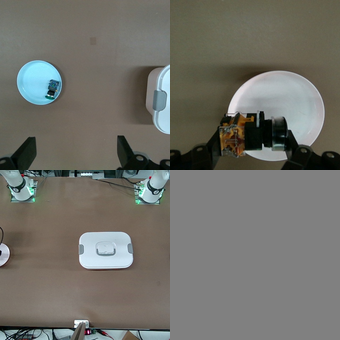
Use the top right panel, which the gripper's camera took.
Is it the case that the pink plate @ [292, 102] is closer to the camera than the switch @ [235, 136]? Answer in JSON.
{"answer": false}
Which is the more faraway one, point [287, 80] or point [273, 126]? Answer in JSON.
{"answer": "point [287, 80]"}
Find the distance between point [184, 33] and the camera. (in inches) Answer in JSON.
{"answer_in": 9.3}
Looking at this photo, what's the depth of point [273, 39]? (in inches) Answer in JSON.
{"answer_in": 9.5}
